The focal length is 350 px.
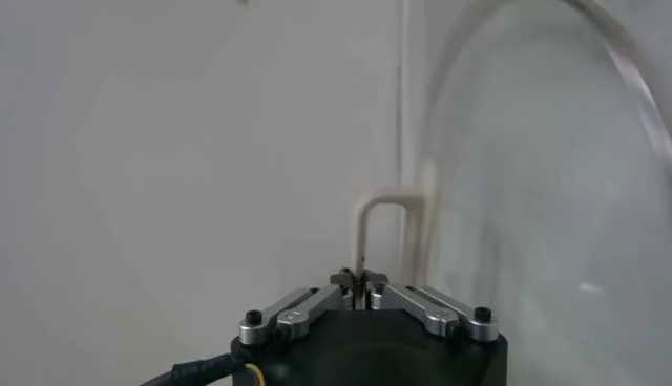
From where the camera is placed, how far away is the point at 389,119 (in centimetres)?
58.8

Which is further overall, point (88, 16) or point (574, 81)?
point (88, 16)

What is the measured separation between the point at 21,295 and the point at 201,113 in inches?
20.47

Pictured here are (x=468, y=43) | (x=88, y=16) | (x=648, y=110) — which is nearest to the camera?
(x=648, y=110)

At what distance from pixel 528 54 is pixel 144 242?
69.4 centimetres

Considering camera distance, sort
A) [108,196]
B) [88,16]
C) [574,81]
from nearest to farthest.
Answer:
[574,81] < [88,16] < [108,196]

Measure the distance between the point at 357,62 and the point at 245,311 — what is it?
514 millimetres

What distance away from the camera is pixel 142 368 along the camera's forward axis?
0.730 meters

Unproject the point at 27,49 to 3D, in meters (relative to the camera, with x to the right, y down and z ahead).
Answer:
(-0.518, -0.243, 0.569)

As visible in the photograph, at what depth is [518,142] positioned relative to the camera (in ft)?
0.640

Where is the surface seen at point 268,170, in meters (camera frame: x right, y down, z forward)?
(-0.128, -0.046, 0.622)

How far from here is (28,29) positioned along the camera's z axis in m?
0.563

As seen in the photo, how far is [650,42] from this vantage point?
0.362ft

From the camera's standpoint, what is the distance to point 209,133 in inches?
24.05

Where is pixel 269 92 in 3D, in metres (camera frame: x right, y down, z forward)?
(-0.120, -0.178, 0.593)

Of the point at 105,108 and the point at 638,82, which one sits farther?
the point at 105,108

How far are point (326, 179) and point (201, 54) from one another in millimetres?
300

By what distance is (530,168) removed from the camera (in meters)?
0.183

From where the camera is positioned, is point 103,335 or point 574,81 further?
point 103,335

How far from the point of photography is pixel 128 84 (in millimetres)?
587

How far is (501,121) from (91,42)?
2.157ft

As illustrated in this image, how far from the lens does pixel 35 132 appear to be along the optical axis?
601 millimetres

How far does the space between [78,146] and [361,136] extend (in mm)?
505
